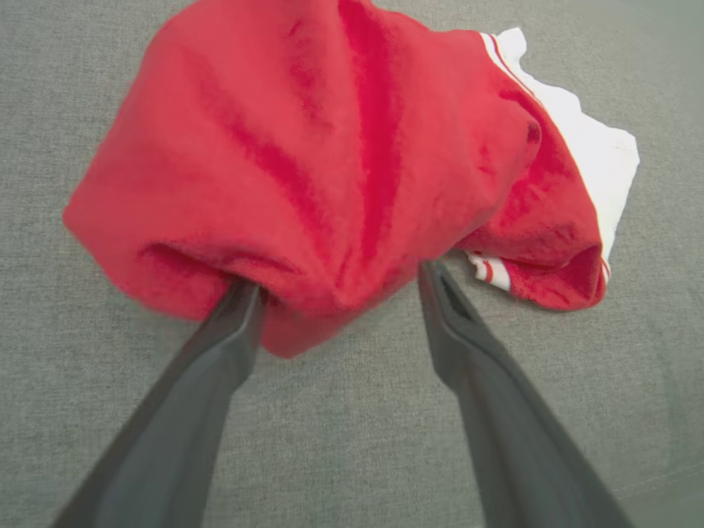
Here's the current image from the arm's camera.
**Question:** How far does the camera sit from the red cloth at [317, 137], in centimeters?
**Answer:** 11.5

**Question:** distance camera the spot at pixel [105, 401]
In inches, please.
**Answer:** 5.6

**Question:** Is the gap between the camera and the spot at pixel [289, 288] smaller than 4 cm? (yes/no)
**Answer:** No.

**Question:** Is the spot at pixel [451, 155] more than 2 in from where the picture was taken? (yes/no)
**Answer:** Yes.

